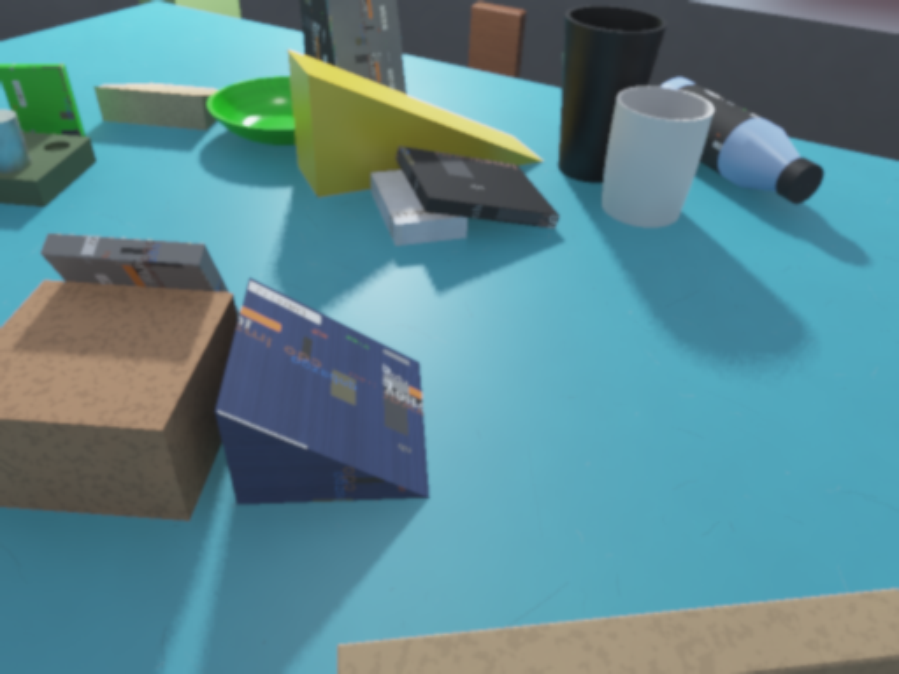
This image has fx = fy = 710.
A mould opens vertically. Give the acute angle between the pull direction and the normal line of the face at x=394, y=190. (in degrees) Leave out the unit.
0
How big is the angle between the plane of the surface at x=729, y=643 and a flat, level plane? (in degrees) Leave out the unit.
0
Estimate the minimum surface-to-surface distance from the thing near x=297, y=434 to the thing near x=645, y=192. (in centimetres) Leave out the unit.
20.6
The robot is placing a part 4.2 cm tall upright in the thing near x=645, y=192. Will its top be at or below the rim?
yes
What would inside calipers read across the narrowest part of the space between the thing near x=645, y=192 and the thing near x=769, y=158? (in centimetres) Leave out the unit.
4.7
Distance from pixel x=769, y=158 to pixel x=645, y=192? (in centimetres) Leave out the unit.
10.8
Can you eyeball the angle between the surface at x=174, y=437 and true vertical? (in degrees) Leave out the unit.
1
